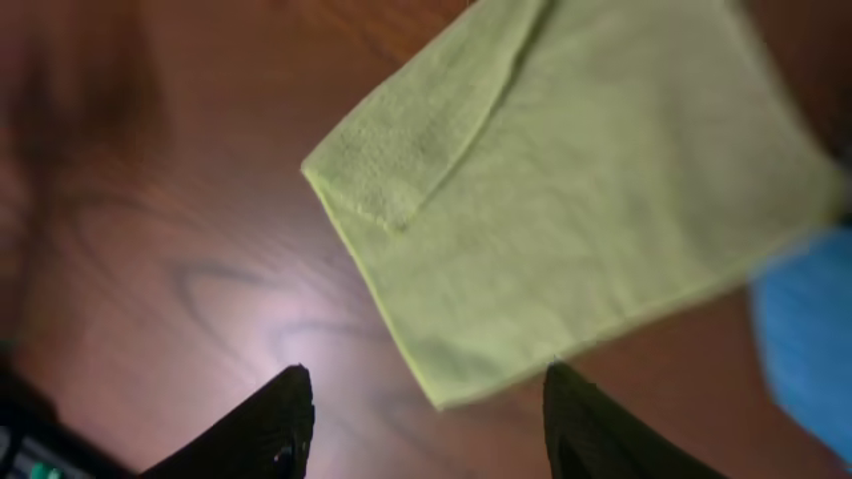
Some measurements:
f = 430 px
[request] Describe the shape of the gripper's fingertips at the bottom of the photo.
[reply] They are dark, angular wedges that slant upward to blunt, rounded tips.
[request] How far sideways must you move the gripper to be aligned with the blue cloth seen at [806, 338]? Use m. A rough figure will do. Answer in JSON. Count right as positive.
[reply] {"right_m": 0.23}
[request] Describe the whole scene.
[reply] A pale yellow-green cloth lies on a dark reddish-brown wooden surface, with one edge folded over. Two black gripper fingers reach in from the bottom of the view, and a blurry blue item sits at the right edge. A dark object with a small green area is partly visible in the lower left corner.
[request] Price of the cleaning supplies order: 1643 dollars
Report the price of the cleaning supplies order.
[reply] 1643 dollars
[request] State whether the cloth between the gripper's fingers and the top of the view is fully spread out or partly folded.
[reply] Partly folded over
